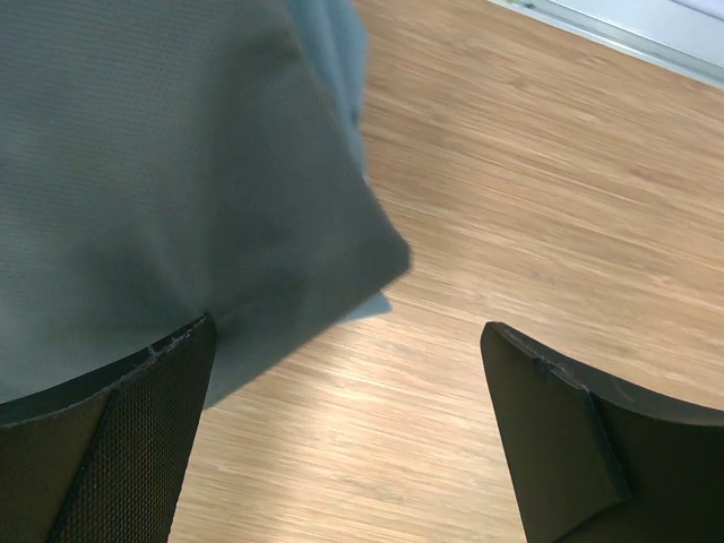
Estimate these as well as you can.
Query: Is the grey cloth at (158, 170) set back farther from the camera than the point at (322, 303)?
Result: no
